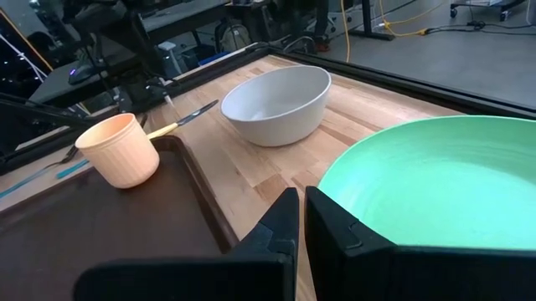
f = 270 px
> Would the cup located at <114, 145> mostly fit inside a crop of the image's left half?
Yes
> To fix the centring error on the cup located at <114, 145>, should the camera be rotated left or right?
Left
